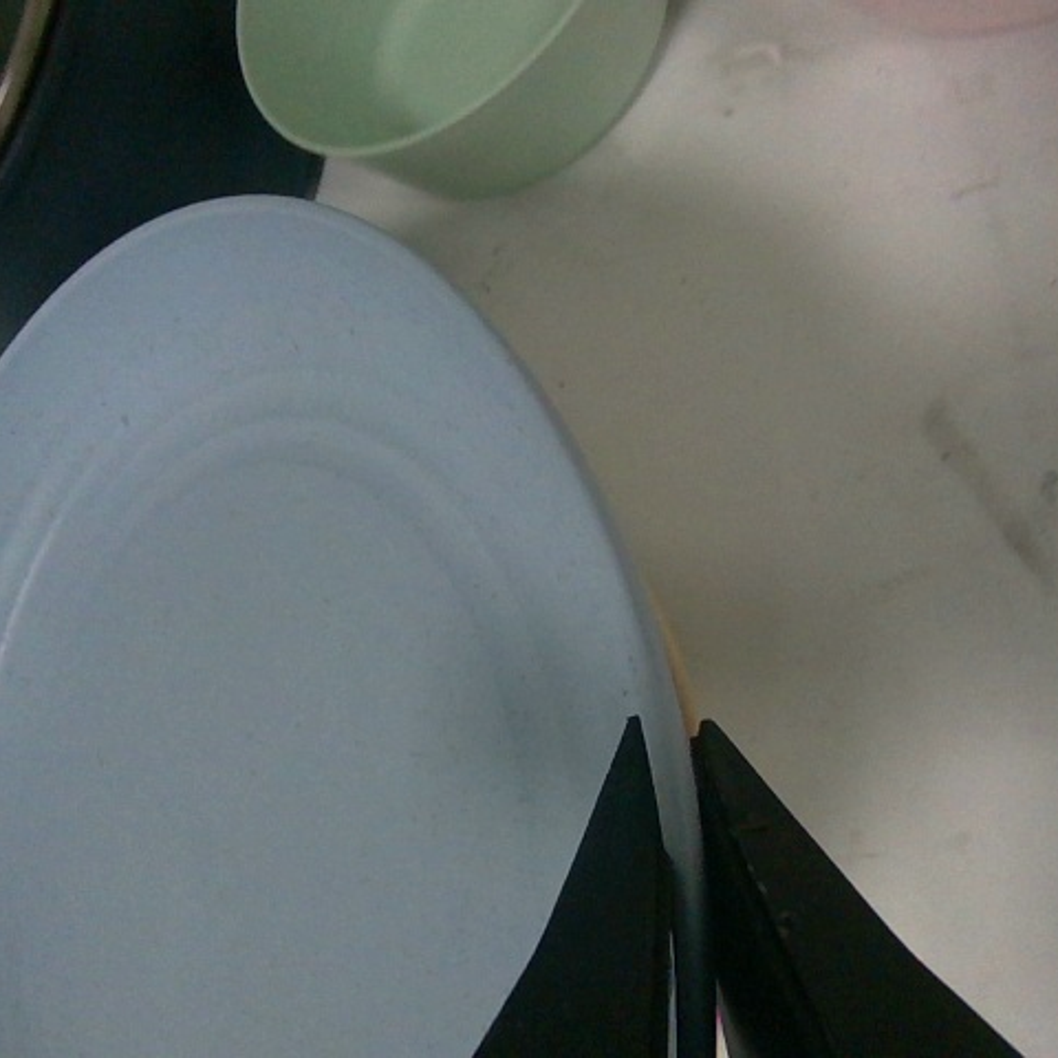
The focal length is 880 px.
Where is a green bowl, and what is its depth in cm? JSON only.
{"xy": [441, 84], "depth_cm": 24.6}
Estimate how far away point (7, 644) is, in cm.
20.5
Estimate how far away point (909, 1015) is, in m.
0.06
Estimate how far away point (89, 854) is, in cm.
17.9
